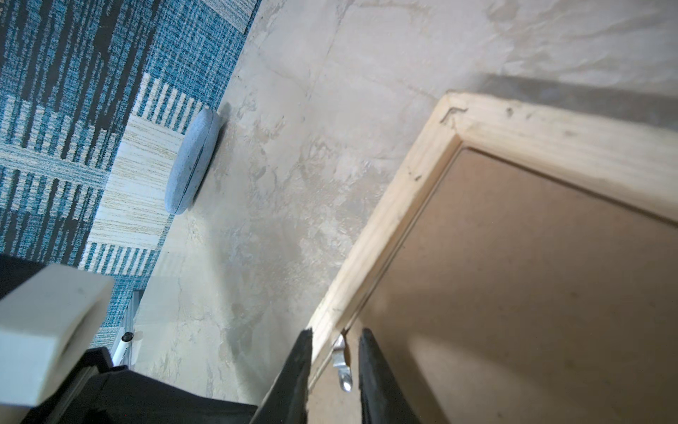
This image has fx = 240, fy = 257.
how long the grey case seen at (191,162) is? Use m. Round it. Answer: About 0.16 m
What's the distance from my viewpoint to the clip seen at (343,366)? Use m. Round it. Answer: About 0.12 m
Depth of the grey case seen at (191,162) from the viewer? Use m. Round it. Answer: About 0.34 m
